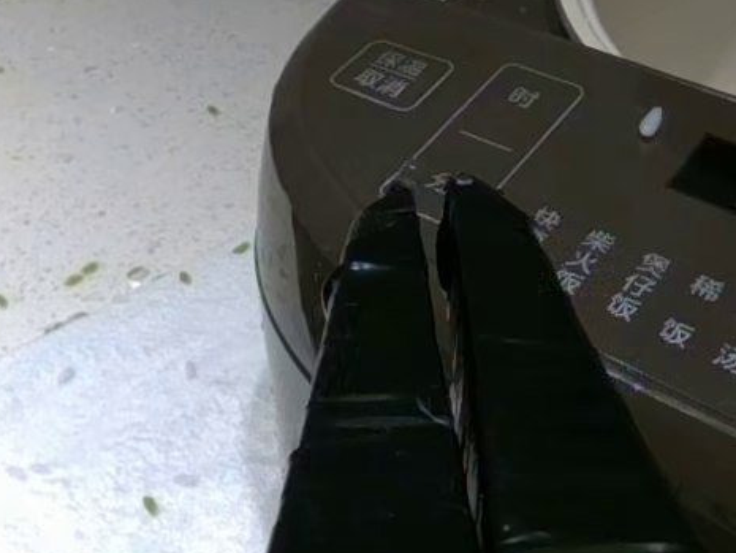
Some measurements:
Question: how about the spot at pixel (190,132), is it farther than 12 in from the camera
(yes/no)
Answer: Yes.

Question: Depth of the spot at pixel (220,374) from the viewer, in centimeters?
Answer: 40.4 cm.

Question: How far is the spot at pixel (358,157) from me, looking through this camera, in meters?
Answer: 0.193 m.

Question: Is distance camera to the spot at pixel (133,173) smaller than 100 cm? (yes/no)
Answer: Yes.

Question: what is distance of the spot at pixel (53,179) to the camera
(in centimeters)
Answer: 50.3 cm.

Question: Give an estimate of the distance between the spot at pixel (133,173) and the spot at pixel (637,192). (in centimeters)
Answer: 36.5 cm.

